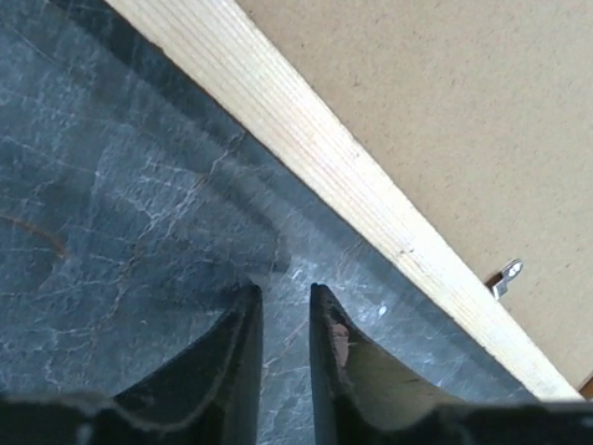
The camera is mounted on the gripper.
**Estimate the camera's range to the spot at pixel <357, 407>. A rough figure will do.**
Approximately 7 centimeters.

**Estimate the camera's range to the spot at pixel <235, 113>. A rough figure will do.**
Approximately 10 centimeters.

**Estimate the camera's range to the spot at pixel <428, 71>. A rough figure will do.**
Approximately 13 centimeters.

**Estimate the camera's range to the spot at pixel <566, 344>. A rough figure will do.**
Approximately 24 centimeters.

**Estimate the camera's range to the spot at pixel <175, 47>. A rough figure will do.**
Approximately 9 centimeters.

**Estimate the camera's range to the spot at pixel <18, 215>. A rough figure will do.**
Approximately 11 centimeters.

